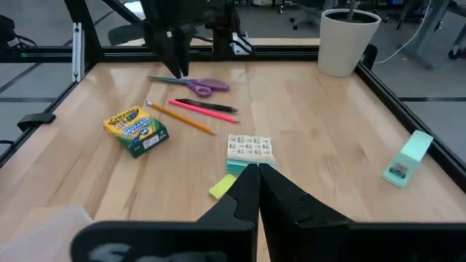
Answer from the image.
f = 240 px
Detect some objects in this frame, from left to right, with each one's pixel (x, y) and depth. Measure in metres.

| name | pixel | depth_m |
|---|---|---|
| translucent plastic container | [50, 241] | 0.280 |
| crayon box | [137, 130] | 0.403 |
| purple scissors | [203, 87] | 0.549 |
| black pen | [219, 108] | 0.495 |
| pink pencil | [227, 118] | 0.471 |
| white plant pot | [343, 43] | 0.551 |
| teal and white eraser | [406, 162] | 0.336 |

